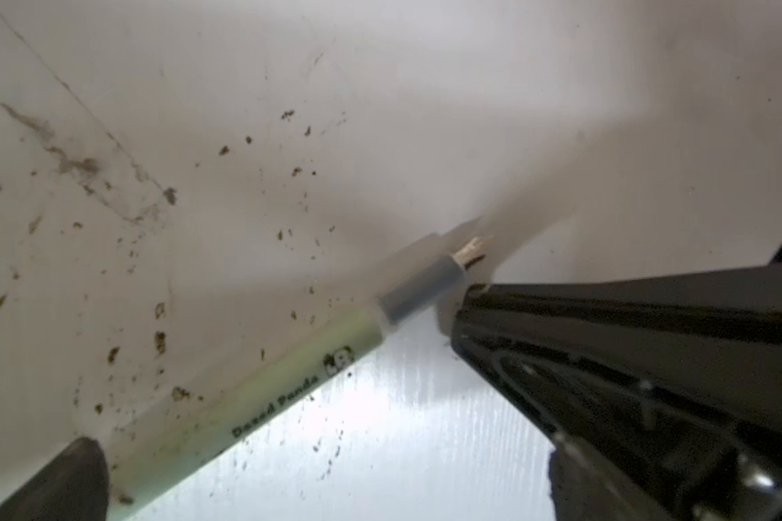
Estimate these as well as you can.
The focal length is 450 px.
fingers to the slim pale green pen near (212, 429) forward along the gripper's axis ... 17 millimeters
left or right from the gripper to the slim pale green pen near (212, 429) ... left
